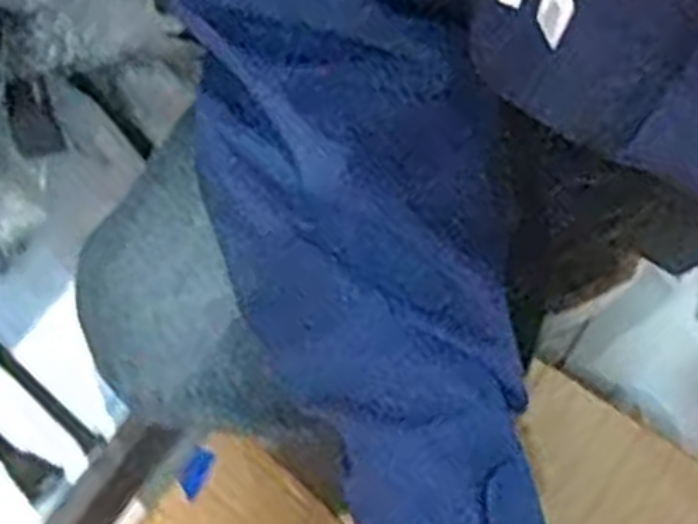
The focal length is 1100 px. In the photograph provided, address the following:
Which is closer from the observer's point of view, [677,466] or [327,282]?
[327,282]

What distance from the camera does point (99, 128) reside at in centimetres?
65.7

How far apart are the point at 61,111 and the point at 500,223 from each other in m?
0.312

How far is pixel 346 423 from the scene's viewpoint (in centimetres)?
44.0

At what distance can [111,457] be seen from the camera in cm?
64.0

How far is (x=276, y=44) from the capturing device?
0.419 m

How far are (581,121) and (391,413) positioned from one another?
172 mm

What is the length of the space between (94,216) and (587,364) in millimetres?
387

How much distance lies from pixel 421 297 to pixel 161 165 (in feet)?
0.479

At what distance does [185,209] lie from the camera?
0.497m

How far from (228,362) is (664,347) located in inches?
17.11

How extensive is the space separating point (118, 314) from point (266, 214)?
4.01 inches

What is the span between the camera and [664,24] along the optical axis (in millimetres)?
262

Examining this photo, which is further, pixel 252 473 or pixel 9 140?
pixel 9 140

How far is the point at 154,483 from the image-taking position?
781 millimetres

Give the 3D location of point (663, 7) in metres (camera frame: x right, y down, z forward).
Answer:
(0.076, -0.061, 0.260)

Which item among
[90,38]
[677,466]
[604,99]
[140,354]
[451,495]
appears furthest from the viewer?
[90,38]

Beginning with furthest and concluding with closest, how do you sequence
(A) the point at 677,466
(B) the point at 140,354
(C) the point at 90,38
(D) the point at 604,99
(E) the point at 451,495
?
1. (C) the point at 90,38
2. (A) the point at 677,466
3. (B) the point at 140,354
4. (E) the point at 451,495
5. (D) the point at 604,99

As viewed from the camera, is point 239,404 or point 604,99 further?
point 239,404

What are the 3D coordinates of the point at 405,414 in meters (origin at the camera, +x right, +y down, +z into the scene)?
(0.023, 0.061, 0.440)

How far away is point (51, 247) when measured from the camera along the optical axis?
2.126 ft

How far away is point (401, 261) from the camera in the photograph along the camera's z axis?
442 millimetres

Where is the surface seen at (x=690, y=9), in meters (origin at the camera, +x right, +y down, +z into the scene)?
(0.080, -0.059, 0.254)
